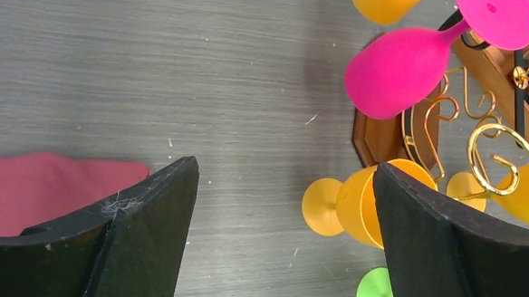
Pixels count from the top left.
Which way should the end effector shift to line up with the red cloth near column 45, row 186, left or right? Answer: For the red cloth near column 45, row 186, it's left.
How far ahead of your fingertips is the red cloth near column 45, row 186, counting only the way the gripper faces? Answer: 0.093 m ahead.
